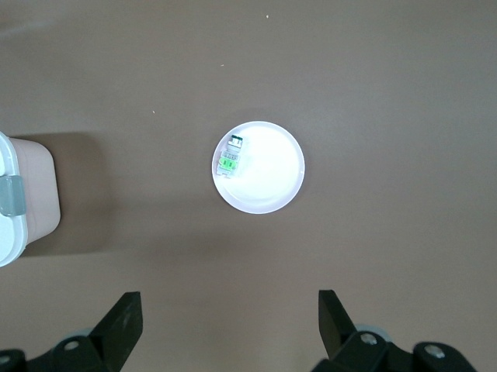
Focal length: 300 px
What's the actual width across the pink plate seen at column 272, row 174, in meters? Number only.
0.186
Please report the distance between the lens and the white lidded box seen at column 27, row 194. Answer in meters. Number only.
0.512
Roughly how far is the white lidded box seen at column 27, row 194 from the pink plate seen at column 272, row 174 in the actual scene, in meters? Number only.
0.441
